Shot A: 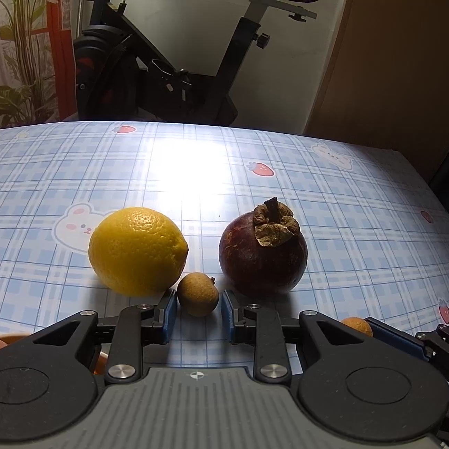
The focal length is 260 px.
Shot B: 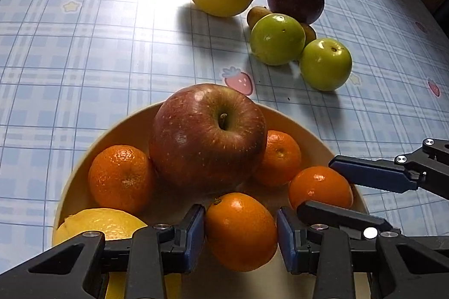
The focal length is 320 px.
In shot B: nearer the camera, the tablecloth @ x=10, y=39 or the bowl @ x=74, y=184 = The bowl.
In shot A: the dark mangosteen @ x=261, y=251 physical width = 5.3 cm.
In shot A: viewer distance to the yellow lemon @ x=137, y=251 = 13.2 cm.
